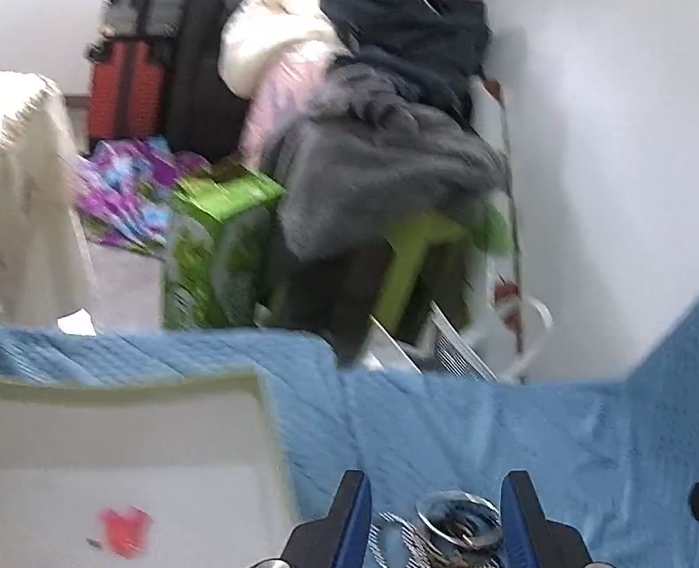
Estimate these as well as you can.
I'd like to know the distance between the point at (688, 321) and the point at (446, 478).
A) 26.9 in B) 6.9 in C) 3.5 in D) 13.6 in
D) 13.6 in

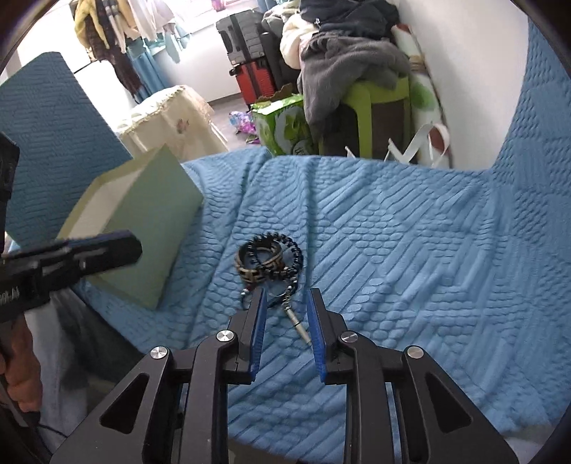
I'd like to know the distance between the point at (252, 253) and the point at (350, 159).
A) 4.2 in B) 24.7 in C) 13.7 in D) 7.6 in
D) 7.6 in

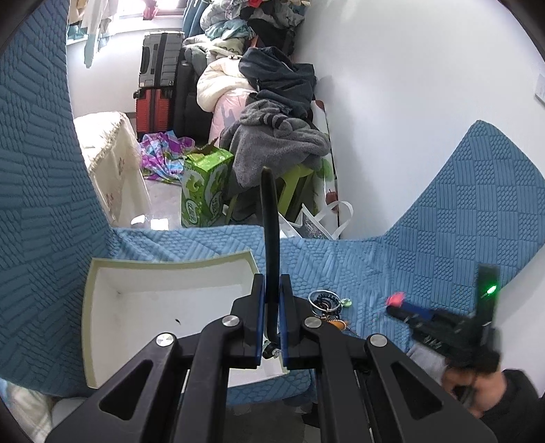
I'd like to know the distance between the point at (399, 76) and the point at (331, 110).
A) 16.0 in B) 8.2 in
A) 16.0 in

